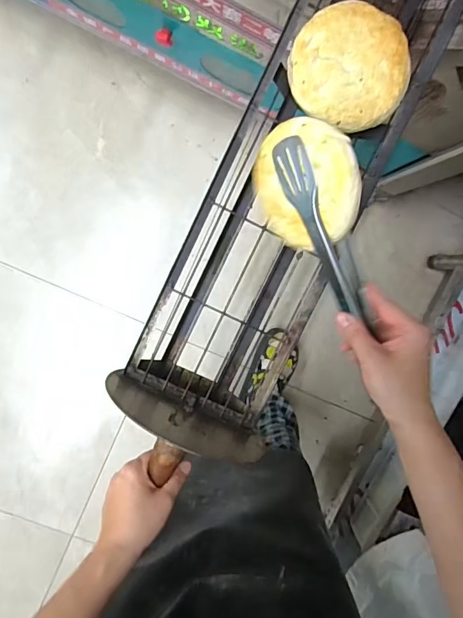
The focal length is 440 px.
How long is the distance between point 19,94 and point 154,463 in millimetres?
996

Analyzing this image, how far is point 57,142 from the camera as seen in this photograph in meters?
1.09

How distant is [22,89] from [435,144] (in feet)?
3.09

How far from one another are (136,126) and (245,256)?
52.6 cm

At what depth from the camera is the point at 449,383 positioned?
1.02m

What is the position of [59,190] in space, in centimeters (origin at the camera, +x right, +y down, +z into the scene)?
(-43.2, -29.7, 111.5)

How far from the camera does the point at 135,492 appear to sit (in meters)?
0.47

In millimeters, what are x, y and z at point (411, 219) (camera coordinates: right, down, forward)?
(490, -243, 1199)

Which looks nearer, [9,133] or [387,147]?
[387,147]

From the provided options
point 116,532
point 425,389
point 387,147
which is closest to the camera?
point 425,389

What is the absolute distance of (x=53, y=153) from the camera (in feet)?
3.61

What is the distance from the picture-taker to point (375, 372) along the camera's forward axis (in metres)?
0.40

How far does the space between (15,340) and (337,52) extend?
1032 millimetres

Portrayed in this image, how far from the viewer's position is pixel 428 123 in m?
0.74

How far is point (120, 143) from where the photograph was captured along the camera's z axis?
111.7cm

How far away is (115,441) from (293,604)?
0.80m

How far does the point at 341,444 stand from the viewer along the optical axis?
1.24 metres

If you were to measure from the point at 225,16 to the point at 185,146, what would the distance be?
0.50 metres

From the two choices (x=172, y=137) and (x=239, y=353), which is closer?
(x=239, y=353)

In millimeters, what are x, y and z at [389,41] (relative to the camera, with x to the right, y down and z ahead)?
(157, -264, 438)

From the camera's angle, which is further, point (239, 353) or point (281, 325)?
point (281, 325)

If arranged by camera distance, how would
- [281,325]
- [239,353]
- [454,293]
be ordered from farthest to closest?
[281,325] → [454,293] → [239,353]

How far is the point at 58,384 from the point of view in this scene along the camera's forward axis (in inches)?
46.51
